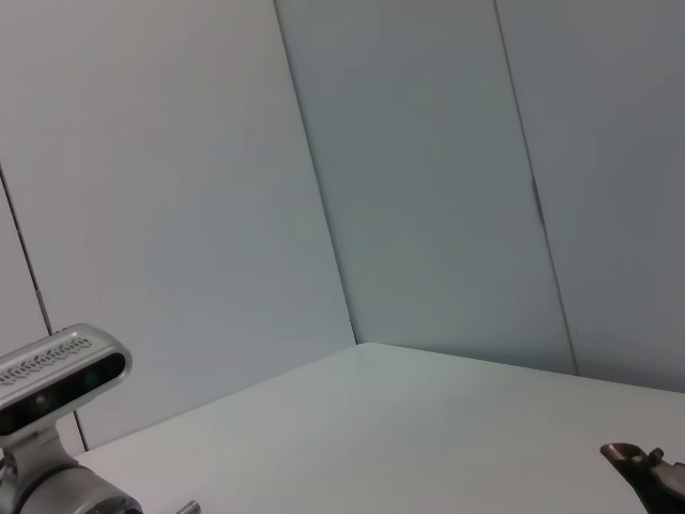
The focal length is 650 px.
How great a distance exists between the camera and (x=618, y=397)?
58.3 cm

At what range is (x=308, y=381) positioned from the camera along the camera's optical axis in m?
0.86

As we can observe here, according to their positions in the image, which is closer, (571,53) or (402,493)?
(402,493)

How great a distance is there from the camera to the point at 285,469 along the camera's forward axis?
0.59m

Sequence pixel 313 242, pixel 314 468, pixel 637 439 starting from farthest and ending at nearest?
pixel 313 242
pixel 314 468
pixel 637 439

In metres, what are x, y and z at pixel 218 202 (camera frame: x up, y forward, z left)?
(0.077, 0.894, 0.180)

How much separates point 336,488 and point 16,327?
45.7 cm

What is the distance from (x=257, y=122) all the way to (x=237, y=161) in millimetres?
66

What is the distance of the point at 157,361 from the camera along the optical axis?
2.778ft

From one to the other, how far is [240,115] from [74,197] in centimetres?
25.0

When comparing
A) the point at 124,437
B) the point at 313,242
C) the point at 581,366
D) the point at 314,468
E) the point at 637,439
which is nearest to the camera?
the point at 637,439

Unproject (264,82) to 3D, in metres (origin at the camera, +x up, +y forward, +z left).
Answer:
(0.252, 0.934, 0.122)

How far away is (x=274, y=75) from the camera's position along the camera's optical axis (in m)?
0.94

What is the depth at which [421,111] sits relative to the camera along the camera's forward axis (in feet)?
2.51

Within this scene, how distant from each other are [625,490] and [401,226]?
1.560 ft

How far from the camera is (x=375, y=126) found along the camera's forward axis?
839mm

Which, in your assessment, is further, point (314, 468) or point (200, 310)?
point (200, 310)

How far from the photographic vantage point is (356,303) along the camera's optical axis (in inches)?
38.85

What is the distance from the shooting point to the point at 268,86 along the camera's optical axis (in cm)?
93.7

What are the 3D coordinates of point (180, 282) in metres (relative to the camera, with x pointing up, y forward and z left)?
(-0.031, 0.864, 0.225)

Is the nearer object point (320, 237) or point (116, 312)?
point (116, 312)

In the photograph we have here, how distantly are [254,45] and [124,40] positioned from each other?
179 millimetres

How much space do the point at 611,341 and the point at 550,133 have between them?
0.21 metres
